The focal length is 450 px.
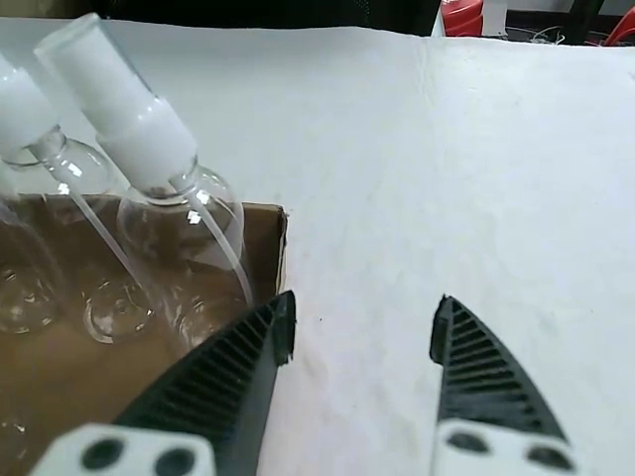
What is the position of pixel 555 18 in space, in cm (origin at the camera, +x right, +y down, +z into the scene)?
(89.3, -85.9, 174.8)

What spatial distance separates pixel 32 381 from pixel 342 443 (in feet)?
0.47

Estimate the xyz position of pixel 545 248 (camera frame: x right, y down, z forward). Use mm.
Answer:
(128, 6, 263)

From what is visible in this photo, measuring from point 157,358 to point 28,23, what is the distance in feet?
1.30

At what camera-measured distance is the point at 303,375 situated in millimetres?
208

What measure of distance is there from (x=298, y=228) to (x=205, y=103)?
5.85 inches

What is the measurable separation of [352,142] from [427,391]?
0.607 feet

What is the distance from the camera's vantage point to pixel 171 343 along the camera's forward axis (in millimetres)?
217

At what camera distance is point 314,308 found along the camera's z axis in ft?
0.76

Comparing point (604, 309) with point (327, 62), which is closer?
point (604, 309)

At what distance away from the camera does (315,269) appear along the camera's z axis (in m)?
0.25

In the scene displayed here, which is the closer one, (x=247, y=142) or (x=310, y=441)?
(x=310, y=441)

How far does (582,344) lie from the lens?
22.3cm

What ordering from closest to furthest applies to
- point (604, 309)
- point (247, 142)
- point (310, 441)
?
point (310, 441)
point (604, 309)
point (247, 142)

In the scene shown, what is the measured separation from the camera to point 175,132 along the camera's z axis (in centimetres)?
12.4

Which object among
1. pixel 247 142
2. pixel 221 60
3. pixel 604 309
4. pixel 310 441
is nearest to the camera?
pixel 310 441

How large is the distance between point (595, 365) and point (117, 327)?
23.3 centimetres

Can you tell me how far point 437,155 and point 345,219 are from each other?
0.09 meters

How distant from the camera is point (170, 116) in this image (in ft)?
0.40

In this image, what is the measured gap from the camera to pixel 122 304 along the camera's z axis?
0.23 metres

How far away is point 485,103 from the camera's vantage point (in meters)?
0.36

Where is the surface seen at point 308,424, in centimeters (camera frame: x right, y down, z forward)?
(-0.8, 8.1, 19.4)

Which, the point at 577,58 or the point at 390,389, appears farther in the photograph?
the point at 577,58
